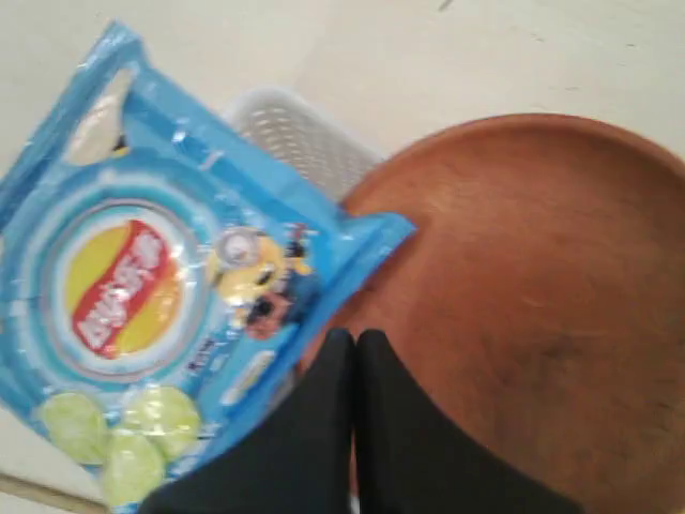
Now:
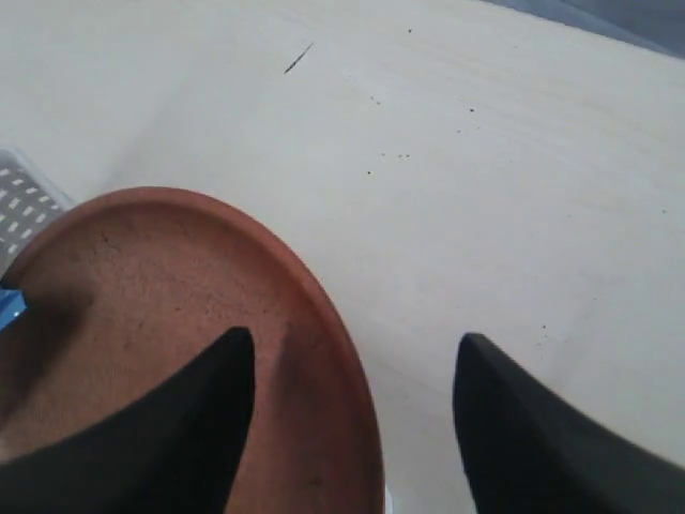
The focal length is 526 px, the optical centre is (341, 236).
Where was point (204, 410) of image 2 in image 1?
on the gripper
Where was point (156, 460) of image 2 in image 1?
on the gripper
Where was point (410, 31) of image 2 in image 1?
out of view
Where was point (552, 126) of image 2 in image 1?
out of view
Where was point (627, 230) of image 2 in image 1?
out of view
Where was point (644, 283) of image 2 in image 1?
out of view
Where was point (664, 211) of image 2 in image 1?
out of view
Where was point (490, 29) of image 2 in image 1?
out of view
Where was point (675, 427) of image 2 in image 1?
out of view
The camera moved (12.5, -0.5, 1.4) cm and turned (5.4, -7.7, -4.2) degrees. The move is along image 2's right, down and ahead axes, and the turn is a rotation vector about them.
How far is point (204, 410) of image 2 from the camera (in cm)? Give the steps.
Same point in image 1: it moves with the camera, so can't triangulate
Depth by eye ≈ 8.5 cm
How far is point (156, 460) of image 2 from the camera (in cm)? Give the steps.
Same point in image 1: it moves with the camera, so can't triangulate
Depth by eye ≈ 6.5 cm
